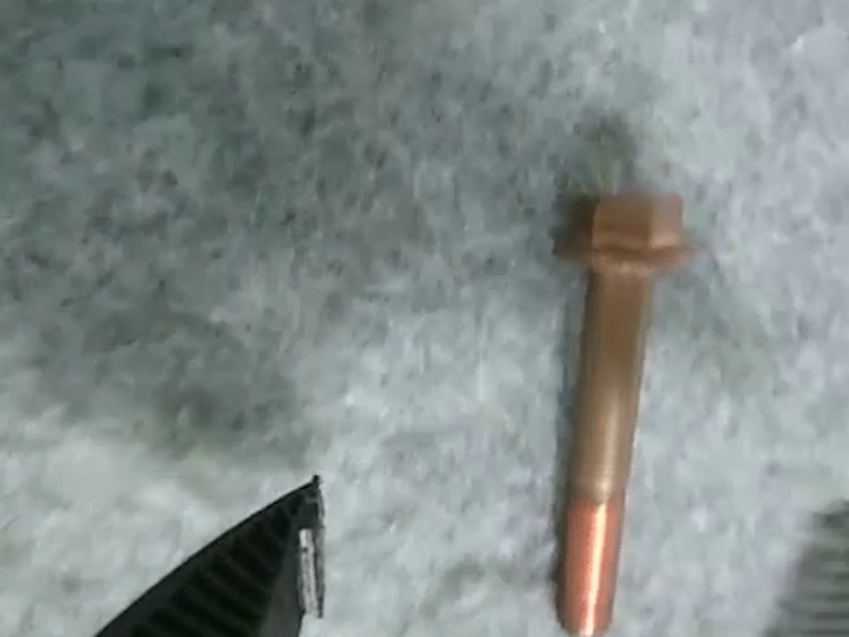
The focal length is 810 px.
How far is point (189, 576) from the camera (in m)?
0.106
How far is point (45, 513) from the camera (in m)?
0.123
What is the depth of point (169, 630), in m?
0.097
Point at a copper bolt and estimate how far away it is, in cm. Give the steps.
Pixel: (603, 409)
Edges: (557, 549), (638, 189)
Size in the image = √((638 - 557)² + (549 - 189)²) = 369 px
True size ≈ 6.2 cm
Distance = focal length × true size / size in the image = 810 × 6.2 / 369 = 13.6 cm
